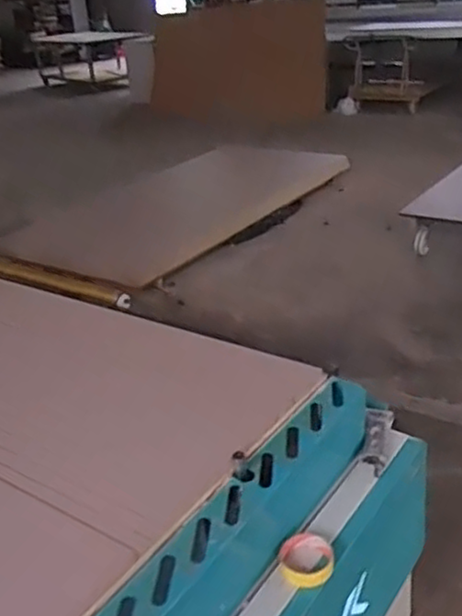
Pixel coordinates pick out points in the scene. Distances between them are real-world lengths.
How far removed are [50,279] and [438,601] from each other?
1356mm

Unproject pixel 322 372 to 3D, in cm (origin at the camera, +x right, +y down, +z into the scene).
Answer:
(16.9, 12.2, 123.8)

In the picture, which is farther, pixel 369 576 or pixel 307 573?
pixel 369 576

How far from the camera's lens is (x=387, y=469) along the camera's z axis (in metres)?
1.23

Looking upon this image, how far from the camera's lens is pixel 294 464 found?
42.85 inches

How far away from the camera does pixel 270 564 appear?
1057mm

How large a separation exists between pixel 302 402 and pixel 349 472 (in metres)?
0.17

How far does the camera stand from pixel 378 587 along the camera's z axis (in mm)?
1219

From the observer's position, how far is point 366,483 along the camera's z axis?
1.21m

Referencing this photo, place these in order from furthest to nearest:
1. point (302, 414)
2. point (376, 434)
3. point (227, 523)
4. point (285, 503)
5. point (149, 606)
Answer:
point (376, 434), point (302, 414), point (285, 503), point (227, 523), point (149, 606)

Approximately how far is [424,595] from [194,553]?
3.658ft

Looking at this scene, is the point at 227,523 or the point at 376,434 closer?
the point at 227,523

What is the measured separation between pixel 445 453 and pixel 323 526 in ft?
4.54

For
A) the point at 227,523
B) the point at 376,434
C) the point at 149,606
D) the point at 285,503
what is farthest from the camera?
the point at 376,434

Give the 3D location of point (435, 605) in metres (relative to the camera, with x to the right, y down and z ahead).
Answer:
(0.540, 0.787, 1.766)

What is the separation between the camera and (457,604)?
1.77 metres

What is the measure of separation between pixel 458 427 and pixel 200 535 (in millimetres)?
1626

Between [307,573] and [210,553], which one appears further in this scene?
[307,573]

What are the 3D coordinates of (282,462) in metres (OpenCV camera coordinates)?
(0.082, 0.249, 1.077)

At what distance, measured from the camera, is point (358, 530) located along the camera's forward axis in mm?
1117

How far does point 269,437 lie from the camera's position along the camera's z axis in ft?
3.66

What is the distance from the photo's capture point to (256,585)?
3.386ft

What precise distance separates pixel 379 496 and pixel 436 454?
1.28 m
